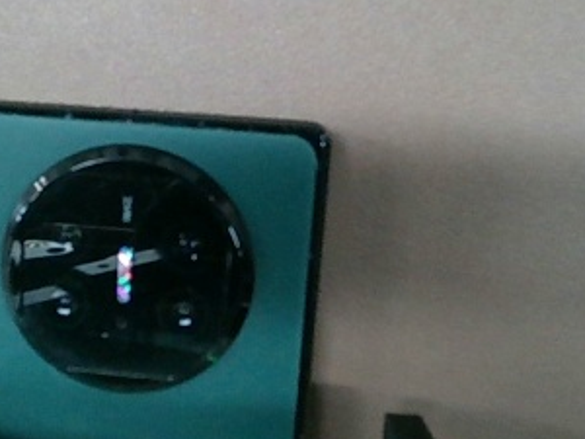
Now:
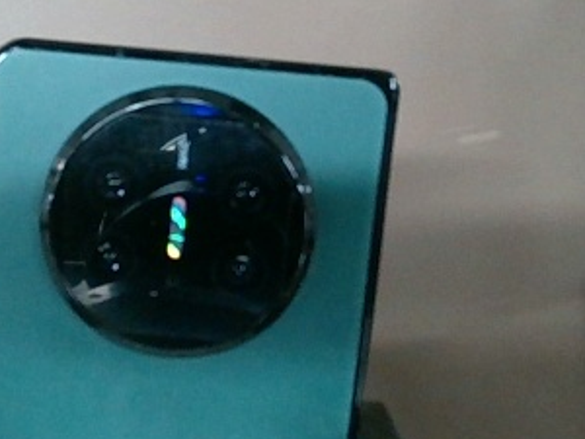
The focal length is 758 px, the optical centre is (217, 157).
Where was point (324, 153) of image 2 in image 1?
moved
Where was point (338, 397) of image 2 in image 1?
moved
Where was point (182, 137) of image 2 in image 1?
moved
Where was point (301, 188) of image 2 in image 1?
moved
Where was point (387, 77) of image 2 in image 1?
moved
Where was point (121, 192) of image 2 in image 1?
moved
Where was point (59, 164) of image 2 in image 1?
moved
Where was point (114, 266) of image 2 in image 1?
moved
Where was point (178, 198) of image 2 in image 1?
moved
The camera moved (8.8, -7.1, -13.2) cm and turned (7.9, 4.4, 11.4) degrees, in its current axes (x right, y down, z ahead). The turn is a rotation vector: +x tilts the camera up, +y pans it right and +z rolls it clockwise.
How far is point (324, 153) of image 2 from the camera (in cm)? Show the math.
Match in image 1: it moved, so can't triangulate
Depth ~ 12.9 cm
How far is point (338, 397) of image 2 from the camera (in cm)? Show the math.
Match in image 1: it moved, so can't triangulate
Depth ~ 13.5 cm
